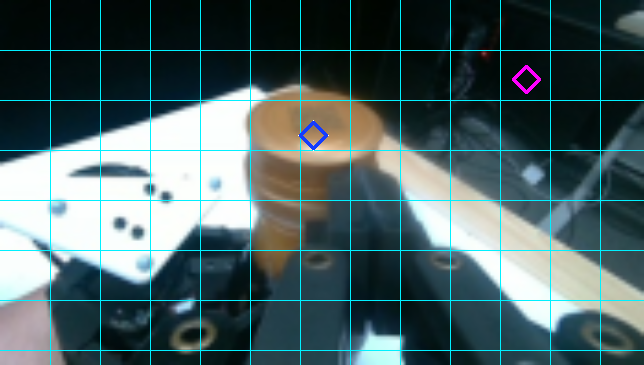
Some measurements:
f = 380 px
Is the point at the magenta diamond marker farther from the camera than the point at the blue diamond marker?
Yes.
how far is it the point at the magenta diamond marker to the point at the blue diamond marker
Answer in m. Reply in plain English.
They're about 1.83 m apart.
